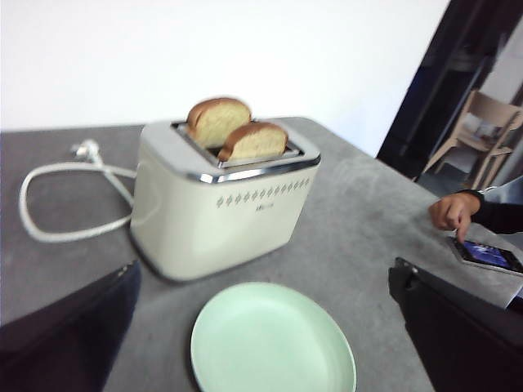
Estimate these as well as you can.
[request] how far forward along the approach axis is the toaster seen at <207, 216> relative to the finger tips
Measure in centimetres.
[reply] ~29.4 cm
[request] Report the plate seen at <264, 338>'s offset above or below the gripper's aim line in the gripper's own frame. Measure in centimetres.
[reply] down 26.0 cm
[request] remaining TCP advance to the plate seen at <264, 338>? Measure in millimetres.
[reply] ~260 mm
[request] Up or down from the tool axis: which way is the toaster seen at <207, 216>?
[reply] down
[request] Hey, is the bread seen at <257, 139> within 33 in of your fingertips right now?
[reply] yes
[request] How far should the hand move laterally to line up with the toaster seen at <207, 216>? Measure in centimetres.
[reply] left 7.2 cm
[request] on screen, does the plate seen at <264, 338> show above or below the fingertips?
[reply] below
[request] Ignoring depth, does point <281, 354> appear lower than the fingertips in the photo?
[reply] yes
